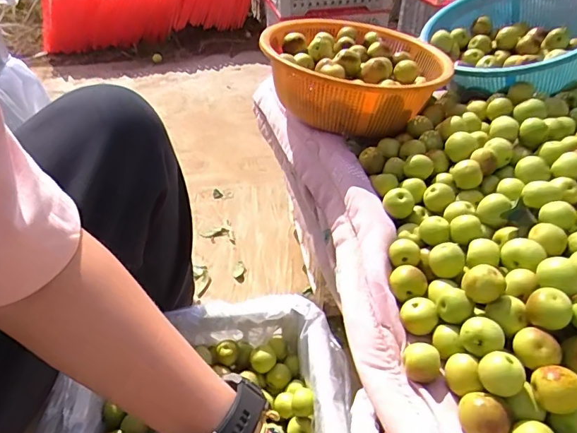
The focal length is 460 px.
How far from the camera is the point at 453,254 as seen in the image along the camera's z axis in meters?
0.440

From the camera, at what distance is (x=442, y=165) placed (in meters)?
0.556

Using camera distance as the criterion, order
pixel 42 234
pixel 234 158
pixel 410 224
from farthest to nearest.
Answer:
pixel 234 158, pixel 410 224, pixel 42 234

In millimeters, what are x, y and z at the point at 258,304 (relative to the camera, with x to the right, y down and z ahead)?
(-38, 113, 599)

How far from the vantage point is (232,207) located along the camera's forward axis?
1.214 m

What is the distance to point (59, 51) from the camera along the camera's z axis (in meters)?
2.153

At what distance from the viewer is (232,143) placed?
144.9 cm

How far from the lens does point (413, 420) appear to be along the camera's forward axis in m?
0.358

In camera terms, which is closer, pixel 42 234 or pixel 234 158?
pixel 42 234

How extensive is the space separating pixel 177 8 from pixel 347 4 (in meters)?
0.933

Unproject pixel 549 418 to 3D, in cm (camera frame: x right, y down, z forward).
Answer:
(19.4, 15.0, 34.3)

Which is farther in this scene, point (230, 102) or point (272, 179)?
point (230, 102)

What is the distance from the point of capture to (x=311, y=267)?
35.91 inches

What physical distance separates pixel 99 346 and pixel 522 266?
1.158 ft

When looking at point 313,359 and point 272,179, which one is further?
point 272,179

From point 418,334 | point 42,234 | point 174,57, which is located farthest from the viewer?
point 174,57

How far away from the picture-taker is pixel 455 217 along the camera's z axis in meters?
0.477

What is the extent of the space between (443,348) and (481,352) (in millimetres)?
35

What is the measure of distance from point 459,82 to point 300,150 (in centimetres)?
25.0

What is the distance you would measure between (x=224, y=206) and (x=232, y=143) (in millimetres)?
310

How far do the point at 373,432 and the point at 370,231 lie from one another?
207 millimetres

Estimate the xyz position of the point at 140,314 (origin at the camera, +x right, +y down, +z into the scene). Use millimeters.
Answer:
(-98, 65, 306)

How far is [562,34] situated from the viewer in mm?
670
